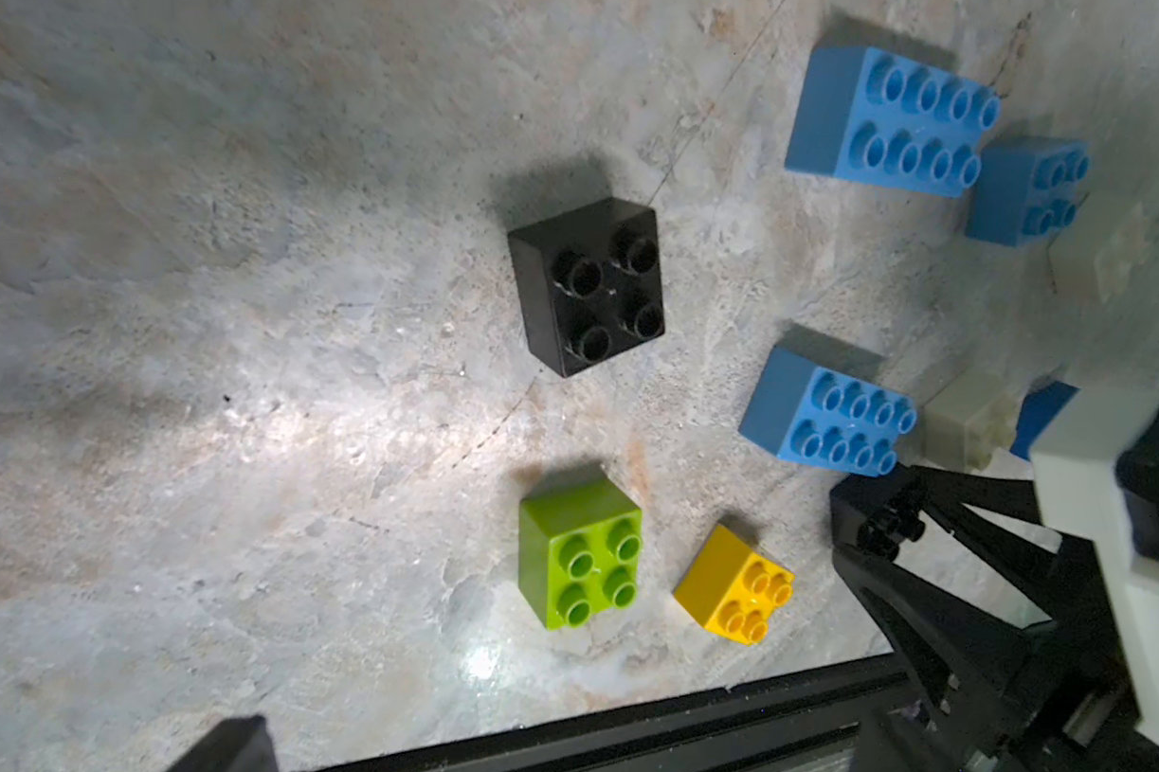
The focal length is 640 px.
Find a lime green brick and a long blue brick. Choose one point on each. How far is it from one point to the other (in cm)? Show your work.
Lime green brick: at (581, 526), depth ≈ 17.9 cm
Long blue brick: at (827, 419), depth ≈ 21.7 cm
Offset across the image ≈ 8.9 cm
Depth offset = 21.7 − 17.9 = 3.8 cm
Straight-line distance = √(offset across the image² + depth offset²) = √(8.9² + 3.8²) = 9.7 cm
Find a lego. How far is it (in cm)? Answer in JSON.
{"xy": [890, 123], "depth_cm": 18.2}
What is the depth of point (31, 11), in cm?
10.3
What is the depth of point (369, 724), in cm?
19.1
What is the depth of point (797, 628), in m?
0.30
